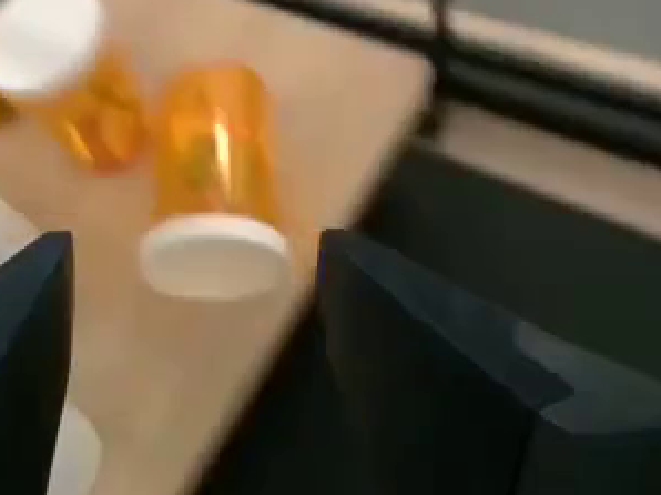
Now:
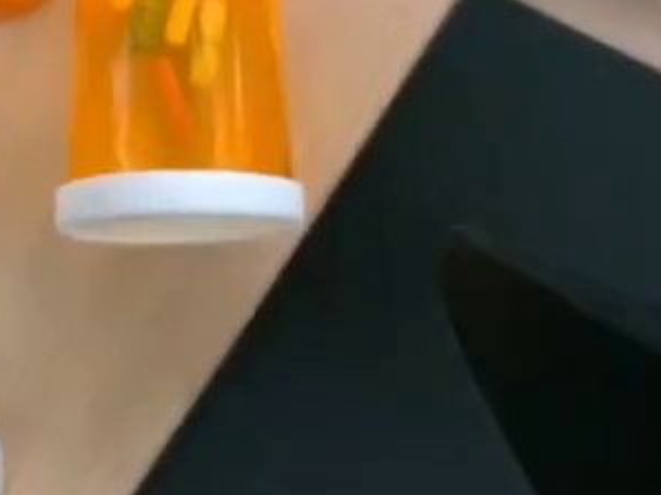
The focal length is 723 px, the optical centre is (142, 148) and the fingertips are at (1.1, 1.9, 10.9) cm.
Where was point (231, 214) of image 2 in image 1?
[238, 238]
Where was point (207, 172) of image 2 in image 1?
[227, 216]
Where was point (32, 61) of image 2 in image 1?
[126, 199]
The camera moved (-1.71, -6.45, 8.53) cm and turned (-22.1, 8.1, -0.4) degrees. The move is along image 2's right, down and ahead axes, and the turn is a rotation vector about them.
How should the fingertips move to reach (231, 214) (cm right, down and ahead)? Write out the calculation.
In image 1: (238, 238)
Lens distortion: small
With the camera's turn undone = (238, 238) rotated by (22.1, -8.1, 0.4) degrees = (136, -45)
Parallax in y = -45 − 214 = -259 px
Pixels from centre = -45 − 148 = -193 px
Depth = (focal length × move down − pixels from centre × move ahead) ÷ parallax = (723 × (-6.45) − (-193) × 8.53) ÷ (-259) = (-4663.35 − (-1646.29)) ÷ (-259) = -3017.06 ÷ (-259) = 11.6 cm
Right of the camera = (x − centre x) × depth ÷ focal length = (231 − 142) × 11.6 ÷ 723 = 1.4 cm
Down from the camera = (y − centre y) × depth ÷ focal length = (214 − 148) × 11.6 ÷ 723 = 1.1 cm
Offset = (right, down, depth) − fingertips = (1.4, 1.1, 11.6) − (1.1, 1.9, 10.9) = (0.3, -0.8, 0.7) cm
Between the fingers? maybe
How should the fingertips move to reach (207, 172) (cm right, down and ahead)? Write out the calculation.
In image 1: (227, 216)
Lens distortion: small
With the camera's turn undone = (227, 216) rotated by (22.1, -8.1, 0.4) degrees = (125, -69)
Parallax in y = -69 − 172 = -241 px
Pixels from centre = -69 − 148 = -217 px
Depth = (focal length × move down − pixels from centre × move ahead) ÷ parallax = (723 × (-6.45) − (-217) × 8.53) ÷ (-241) = (-4663.35 − (-1851.01)) ÷ (-241) = -2812.34 ÷ (-241) = 11.7 cm
Right of the camera = (x − centre x) × depth ÷ focal length = (207 − 142) × 11.7 ÷ 723 = 1.1 cm
Down from the camera = (y − centre y) × depth ÷ focal length = (172 − 148) × 11.7 ÷ 723 = 0.4 cm
Offset = (right, down, depth) − fingertips = (1.1, 0.4, 11.7) − (1.1, 1.9, 10.9) = (0.0, -1.5, 0.8) cm
Between the fingers? maybe
